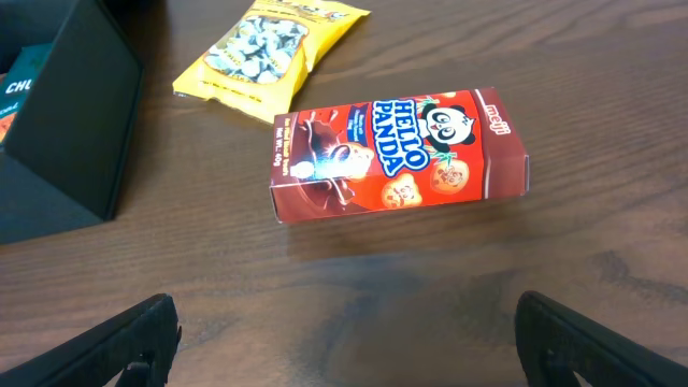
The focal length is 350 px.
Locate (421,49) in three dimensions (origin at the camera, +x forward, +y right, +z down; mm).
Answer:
(303, 71, -124)

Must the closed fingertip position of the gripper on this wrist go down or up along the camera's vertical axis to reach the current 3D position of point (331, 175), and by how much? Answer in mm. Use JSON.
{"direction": "up", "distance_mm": 44}

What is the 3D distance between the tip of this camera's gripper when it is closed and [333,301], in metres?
0.103

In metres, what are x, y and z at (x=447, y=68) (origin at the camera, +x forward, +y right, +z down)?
(0.286, 0.088, -0.102)

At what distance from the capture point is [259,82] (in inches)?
10.80

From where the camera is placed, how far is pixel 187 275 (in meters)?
0.214

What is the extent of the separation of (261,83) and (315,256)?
0.147 metres

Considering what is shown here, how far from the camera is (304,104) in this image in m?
0.282

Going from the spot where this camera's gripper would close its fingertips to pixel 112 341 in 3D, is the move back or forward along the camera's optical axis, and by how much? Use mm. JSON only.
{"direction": "back", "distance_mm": 25}

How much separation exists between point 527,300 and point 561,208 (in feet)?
0.476

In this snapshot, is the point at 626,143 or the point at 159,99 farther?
the point at 159,99

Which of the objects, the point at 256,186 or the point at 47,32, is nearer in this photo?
the point at 256,186

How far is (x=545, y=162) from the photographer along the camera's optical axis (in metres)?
0.225

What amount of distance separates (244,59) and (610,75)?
28.4cm

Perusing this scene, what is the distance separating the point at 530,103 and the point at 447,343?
183 mm

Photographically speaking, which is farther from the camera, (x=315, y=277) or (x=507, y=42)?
(x=507, y=42)

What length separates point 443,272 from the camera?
0.195 metres

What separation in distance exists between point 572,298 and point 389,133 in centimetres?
13.0

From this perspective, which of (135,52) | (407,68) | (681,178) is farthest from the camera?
(135,52)

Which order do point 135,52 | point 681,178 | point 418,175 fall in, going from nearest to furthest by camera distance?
point 418,175 < point 681,178 < point 135,52

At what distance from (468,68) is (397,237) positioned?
163 mm

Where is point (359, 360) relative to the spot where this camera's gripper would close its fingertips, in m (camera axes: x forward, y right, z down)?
(0.082, 0.010, 0.051)

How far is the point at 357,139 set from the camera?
0.662 ft

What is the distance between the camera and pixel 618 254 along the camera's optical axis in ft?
0.617

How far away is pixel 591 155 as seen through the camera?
0.734 feet

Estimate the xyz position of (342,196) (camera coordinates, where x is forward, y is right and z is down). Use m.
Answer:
(0.192, 0.001, 0.002)

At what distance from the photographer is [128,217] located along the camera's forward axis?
244 millimetres
